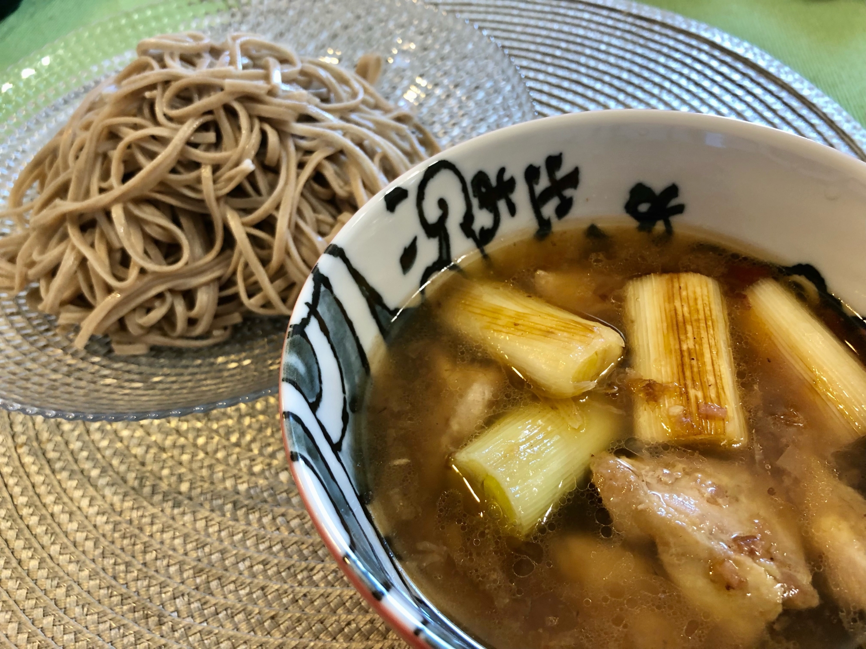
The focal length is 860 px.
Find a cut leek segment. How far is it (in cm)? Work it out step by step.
Position in the image: (534, 336)
Endpoints: (446, 298), (609, 369)
Apparent size = √((609 - 446)² + (369 - 298)²) = 178 px
True size ≈ 3.6 cm
Distance from the camera = focal length · true size / apparent size = 860 · 3.6 / 178 = 17.4 cm
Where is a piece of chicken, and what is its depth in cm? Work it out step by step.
Position in the image: (464, 399)
Endpoints: (446, 456), (474, 363)
Apparent size = √((474 - 446)² + (456 - 363)²) = 97 px
True size ≈ 2.0 cm
Distance from the camera = focal length · true size / apparent size = 860 · 2.0 / 97 = 17.7 cm
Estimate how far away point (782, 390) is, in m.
0.169
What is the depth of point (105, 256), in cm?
24.1
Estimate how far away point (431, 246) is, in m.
0.184
